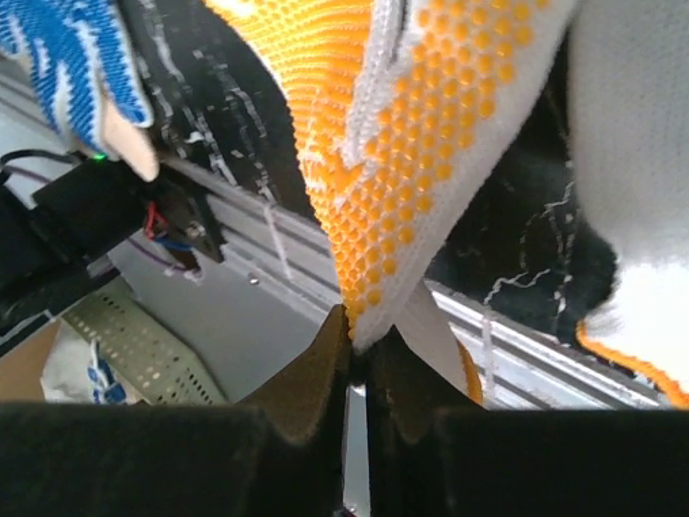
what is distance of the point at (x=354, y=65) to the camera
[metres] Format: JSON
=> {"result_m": 0.112}
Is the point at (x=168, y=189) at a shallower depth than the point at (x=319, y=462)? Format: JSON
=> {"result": false}
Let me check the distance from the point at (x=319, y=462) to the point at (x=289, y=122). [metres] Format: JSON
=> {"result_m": 0.199}
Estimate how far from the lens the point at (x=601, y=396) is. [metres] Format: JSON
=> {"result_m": 0.203}
